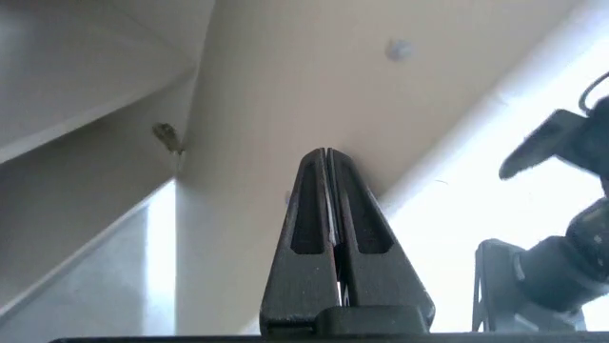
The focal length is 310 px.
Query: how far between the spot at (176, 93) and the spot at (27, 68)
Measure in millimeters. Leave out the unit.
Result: 192
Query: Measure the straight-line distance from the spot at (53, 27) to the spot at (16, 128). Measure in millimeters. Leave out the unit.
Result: 177
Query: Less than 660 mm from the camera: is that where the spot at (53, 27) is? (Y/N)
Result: Y.
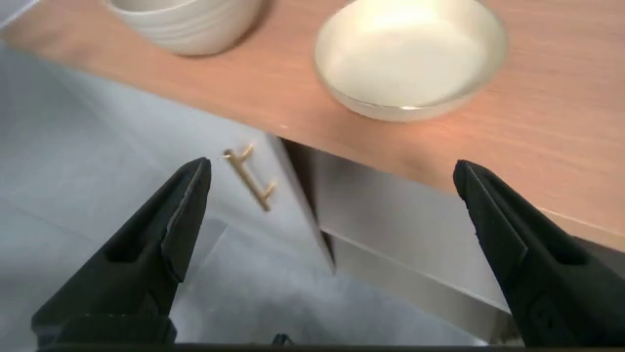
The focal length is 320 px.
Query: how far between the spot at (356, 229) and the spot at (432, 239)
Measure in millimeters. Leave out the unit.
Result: 128
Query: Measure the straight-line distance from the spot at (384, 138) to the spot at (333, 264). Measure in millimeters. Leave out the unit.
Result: 596
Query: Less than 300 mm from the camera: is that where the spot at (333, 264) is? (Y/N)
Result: N.
